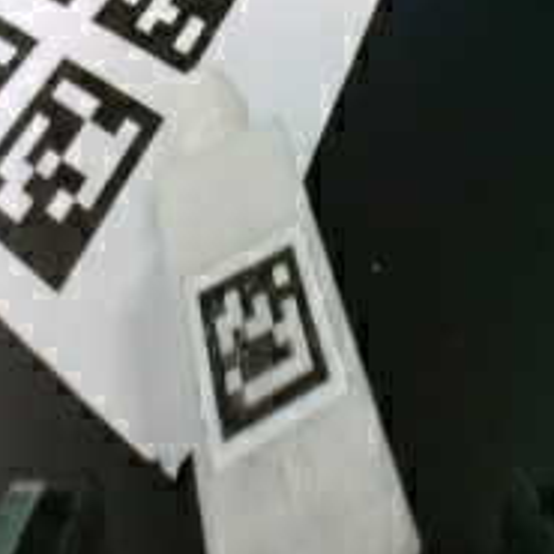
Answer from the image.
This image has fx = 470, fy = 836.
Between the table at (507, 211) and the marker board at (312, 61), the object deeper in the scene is the marker board.
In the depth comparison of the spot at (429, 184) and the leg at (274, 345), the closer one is the leg at (274, 345).
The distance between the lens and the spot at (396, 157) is 15 cm.
